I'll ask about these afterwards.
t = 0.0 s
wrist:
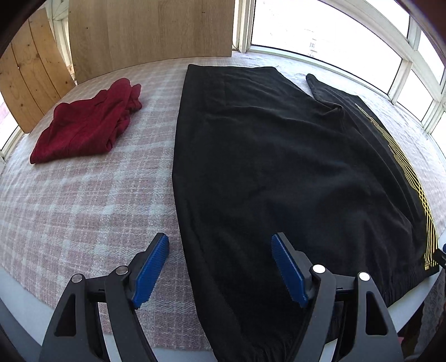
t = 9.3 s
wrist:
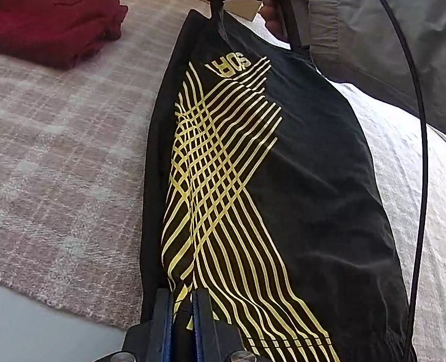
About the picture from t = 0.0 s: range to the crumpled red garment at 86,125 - 17.6 centimetres
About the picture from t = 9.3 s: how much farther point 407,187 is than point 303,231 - 18.0 centimetres
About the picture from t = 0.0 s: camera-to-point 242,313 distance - 9.2 centimetres
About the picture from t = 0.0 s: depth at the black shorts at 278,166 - 15.8 centimetres
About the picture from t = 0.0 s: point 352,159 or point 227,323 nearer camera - point 227,323
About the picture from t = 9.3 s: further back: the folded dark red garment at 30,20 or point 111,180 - the folded dark red garment at 30,20
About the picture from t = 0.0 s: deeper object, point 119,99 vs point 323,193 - point 119,99
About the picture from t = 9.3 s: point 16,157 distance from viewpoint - 16.3 centimetres
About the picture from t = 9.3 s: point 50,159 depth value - 17.3 centimetres
